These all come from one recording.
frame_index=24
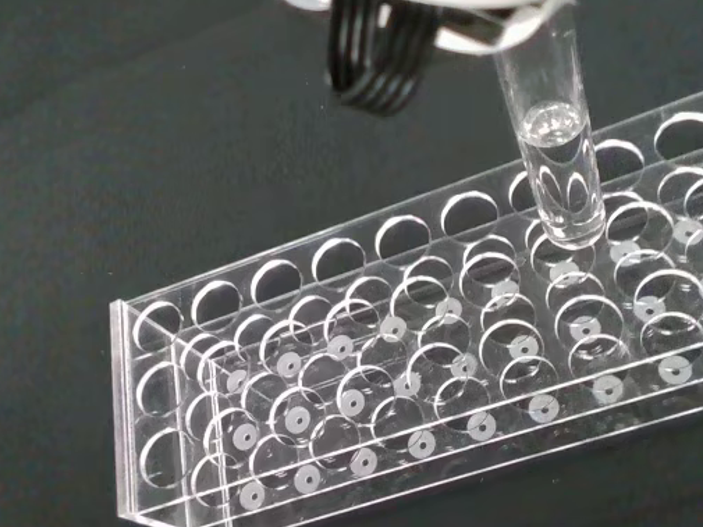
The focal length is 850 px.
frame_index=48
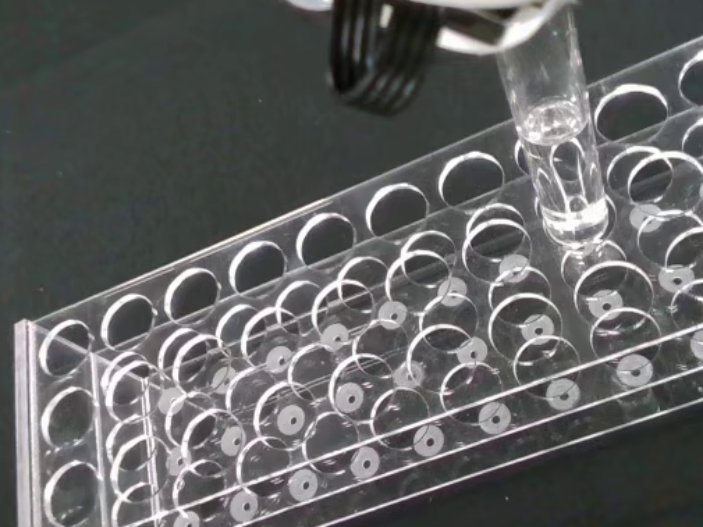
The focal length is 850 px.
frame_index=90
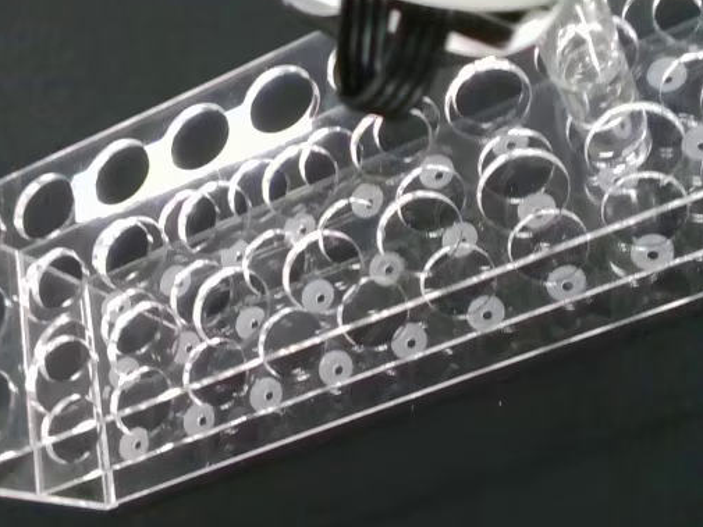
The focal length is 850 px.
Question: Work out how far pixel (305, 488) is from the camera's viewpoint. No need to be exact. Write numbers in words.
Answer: two hundred fifty-two millimetres

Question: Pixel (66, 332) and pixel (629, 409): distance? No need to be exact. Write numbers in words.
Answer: one hundred sixty-five millimetres

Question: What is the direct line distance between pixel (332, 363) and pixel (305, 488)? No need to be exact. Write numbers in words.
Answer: thirty-seven millimetres

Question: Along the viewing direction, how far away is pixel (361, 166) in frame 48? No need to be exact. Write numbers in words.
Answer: three hundred fifty-one millimetres

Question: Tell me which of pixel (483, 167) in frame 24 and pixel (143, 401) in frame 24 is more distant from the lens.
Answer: pixel (483, 167) in frame 24

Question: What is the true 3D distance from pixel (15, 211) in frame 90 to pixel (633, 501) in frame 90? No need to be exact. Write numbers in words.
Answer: one hundred eighty millimetres

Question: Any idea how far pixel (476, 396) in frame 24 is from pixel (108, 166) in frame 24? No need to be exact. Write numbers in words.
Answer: two hundred forty millimetres

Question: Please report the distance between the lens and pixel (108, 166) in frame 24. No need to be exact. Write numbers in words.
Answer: four hundred forty-seven millimetres

